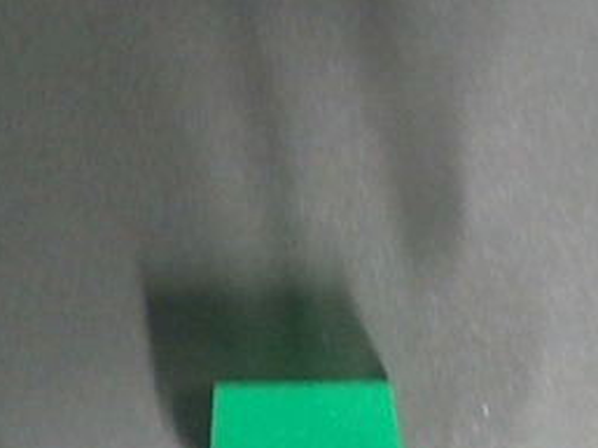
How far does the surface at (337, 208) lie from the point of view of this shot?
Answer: Around 152 mm.
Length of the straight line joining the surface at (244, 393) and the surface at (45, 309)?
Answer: Roughly 40 mm in a straight line.
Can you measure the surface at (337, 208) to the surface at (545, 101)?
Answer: Roughly 38 mm in a straight line.
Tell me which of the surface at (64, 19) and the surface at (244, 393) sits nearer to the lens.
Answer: The surface at (64, 19) is the nearer one.
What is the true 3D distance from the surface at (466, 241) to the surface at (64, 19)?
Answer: Close to 75 mm.
